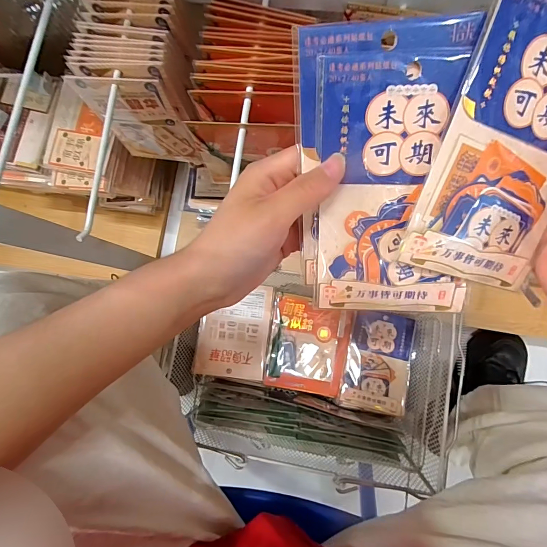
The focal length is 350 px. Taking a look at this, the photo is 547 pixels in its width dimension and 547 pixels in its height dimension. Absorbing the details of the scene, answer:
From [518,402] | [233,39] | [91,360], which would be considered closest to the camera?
[91,360]

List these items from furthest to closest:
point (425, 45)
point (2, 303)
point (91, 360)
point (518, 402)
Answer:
point (518, 402) → point (2, 303) → point (91, 360) → point (425, 45)

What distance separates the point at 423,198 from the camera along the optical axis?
0.19 metres

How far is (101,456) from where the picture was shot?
0.29 meters

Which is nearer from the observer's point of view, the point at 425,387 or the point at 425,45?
the point at 425,45

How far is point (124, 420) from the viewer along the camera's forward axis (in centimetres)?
31.1

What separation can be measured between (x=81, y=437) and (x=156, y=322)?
146 millimetres

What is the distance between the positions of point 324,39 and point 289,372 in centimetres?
43.1

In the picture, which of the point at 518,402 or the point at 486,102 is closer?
the point at 486,102

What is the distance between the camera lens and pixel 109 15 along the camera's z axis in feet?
1.08

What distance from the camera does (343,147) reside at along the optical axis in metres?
0.20

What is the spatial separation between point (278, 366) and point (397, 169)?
0.38m

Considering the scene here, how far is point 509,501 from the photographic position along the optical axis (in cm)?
30.3

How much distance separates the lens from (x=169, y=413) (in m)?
0.38

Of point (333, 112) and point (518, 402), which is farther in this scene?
point (518, 402)

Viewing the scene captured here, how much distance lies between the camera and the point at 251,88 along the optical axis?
0.31 meters

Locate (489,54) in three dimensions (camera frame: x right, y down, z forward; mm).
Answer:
(103, -104, 169)

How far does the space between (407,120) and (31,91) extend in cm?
57.2

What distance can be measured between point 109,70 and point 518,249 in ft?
1.18

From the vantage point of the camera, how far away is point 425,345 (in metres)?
0.56

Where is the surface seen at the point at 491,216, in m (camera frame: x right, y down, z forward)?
(0.118, -0.031, 0.191)

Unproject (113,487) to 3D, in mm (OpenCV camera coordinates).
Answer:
(-137, 183, 303)

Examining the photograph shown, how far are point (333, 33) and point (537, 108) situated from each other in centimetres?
11.2
